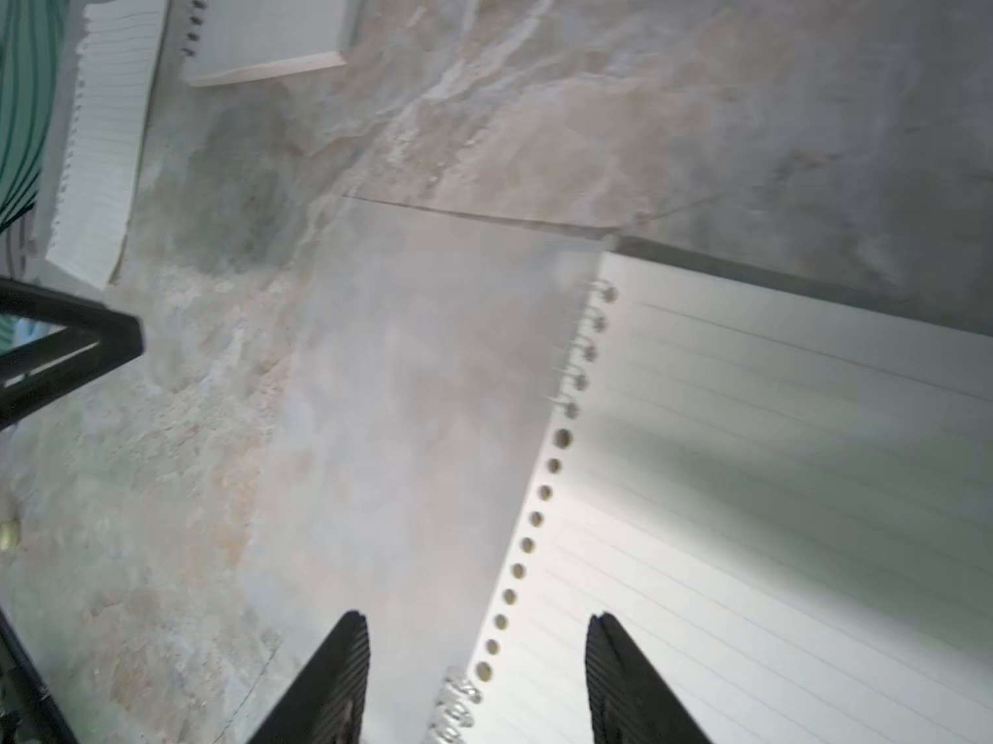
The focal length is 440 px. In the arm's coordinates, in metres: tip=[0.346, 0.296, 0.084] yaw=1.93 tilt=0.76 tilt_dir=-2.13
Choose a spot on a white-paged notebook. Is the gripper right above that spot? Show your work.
White-paged notebook: pixel (806, 486)
Spot straight below the gripper: (576, 561)
Gap right in the picture ≈ 0.068 m
Gap up in the picture ≈ 0.028 m
Picture right, in the arm's axes = (cos(yaw), sin(yaw)) = (cos(1.93), sin(1.93)) = (-0.352, 0.936)
Picture up, in the arm's axes = (-sin(yaw), cos(yaw)) = (-0.936, -0.352)
Move = gap right × picture right + gap up × picture up = 0.068 × (-0.352, 0.936) + 0.028 × (-0.936, -0.352) = (-0.050, 0.054) m
New position = tip + move = (0.346, 0.296) + (-0.050, 0.054) = (0.296, 0.350) m
Distance to move = √((-0.050)² + 0.054²) = 0.074 m
Lined up (within 0.02 m)? 0.074 ≥ 0.02, so no
